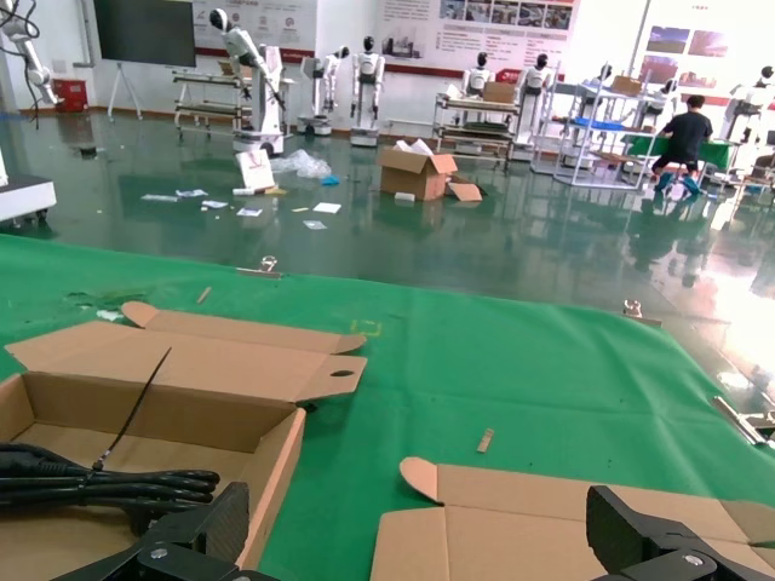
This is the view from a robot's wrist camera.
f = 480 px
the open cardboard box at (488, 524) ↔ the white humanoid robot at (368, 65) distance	217.5 inches
